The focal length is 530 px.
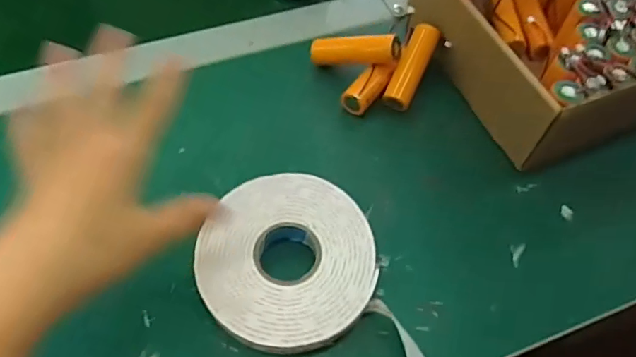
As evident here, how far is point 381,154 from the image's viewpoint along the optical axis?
427 millimetres

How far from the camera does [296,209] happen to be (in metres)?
0.355

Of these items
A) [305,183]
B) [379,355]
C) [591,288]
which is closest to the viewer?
[379,355]

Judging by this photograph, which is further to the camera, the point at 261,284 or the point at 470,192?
the point at 470,192

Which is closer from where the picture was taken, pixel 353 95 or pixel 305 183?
pixel 305 183

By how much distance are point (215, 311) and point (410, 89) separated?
0.226 meters

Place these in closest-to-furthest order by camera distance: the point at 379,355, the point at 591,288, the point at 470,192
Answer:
the point at 379,355
the point at 470,192
the point at 591,288

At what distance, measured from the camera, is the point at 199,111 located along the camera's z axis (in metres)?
0.415

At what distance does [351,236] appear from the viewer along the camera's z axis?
347mm

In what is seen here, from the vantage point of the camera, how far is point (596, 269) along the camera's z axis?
1.525 feet

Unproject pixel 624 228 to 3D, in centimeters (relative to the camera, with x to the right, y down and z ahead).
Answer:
(25.9, 4.2, 44.9)

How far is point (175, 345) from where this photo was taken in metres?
0.349

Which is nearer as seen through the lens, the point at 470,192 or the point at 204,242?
the point at 204,242

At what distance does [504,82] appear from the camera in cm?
40.9

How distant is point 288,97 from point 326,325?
0.198 m

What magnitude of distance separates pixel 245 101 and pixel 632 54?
286mm

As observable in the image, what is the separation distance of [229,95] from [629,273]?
14.08 inches

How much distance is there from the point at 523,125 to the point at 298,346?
22.9 centimetres

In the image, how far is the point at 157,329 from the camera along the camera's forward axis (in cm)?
34.8

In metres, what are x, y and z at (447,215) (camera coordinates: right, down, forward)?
(0.101, 0.029, 0.415)

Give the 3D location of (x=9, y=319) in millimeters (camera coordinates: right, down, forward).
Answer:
(-130, 60, 223)

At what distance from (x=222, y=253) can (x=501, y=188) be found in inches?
8.46

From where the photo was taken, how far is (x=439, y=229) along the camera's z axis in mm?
416
